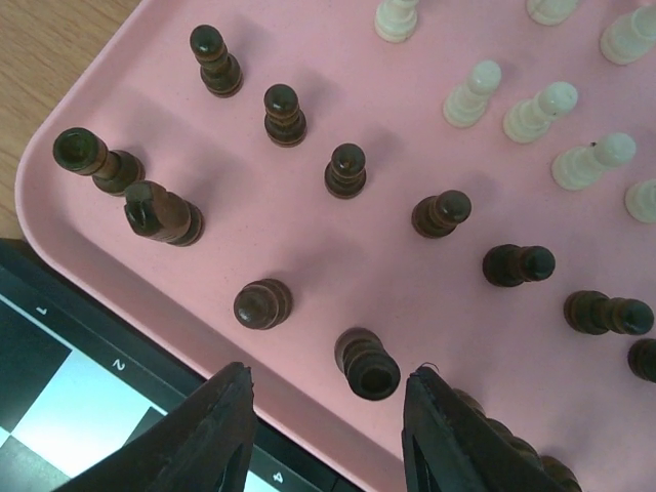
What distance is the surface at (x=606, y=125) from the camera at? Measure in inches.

The camera is 6.2 inches from the surface at (x=606, y=125).

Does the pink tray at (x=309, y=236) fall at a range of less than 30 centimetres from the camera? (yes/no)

yes

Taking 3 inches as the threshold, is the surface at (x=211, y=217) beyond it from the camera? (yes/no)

yes

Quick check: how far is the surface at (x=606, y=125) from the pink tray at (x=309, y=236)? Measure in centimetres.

Somewhere around 12.5 centimetres.

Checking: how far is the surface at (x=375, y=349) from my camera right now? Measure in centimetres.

That's 11.4 centimetres.

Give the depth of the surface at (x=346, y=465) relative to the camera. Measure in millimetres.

131 millimetres, roughly.

